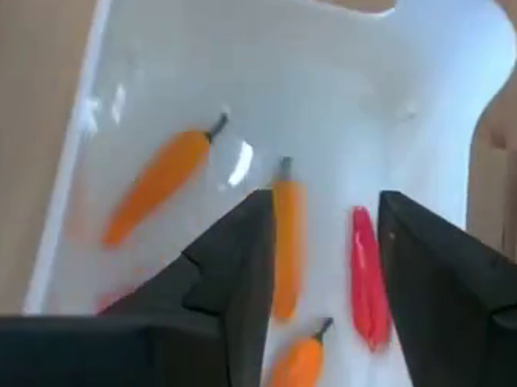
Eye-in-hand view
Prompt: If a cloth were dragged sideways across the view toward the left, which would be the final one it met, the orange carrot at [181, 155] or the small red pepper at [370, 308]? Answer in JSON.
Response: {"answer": "the orange carrot"}

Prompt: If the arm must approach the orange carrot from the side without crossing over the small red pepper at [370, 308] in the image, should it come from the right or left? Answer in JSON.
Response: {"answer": "left"}

